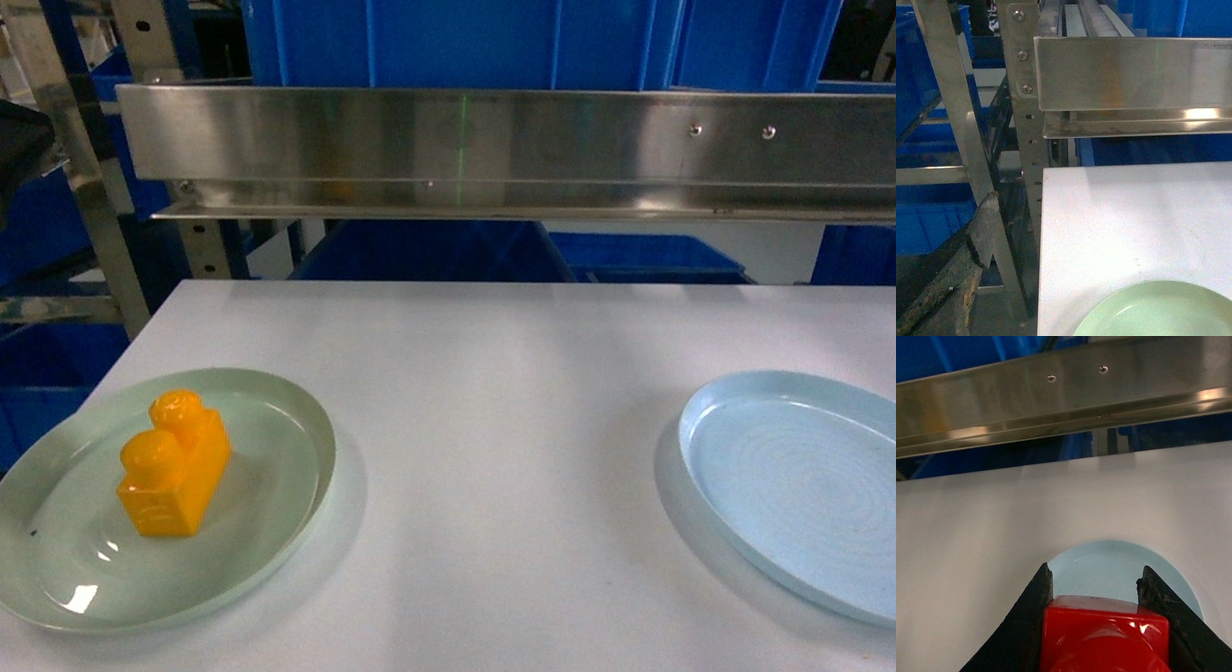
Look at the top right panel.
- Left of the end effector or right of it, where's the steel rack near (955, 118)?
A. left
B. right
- A. left
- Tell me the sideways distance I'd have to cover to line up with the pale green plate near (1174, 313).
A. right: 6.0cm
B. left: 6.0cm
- A. right: 6.0cm
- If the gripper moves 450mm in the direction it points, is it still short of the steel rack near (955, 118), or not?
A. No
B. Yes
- A. No
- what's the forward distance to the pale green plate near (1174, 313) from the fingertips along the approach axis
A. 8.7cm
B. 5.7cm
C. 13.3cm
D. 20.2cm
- A. 8.7cm
